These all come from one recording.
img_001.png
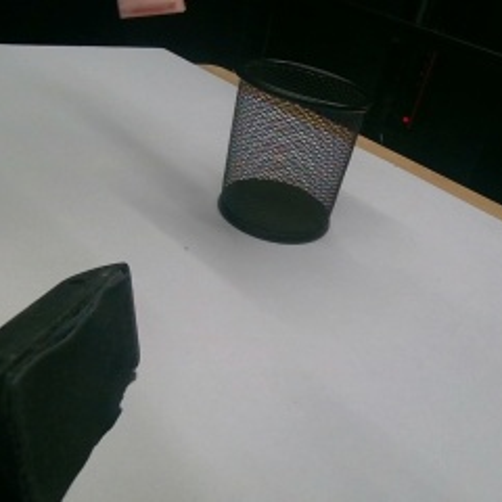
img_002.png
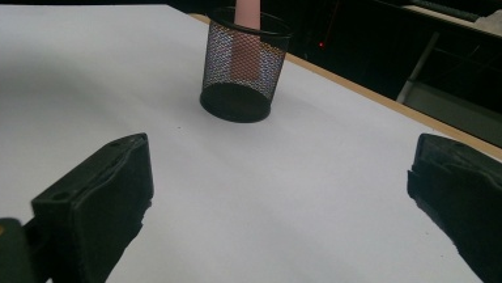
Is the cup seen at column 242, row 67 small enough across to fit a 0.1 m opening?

Yep.

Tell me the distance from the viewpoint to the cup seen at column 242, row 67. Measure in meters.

0.271

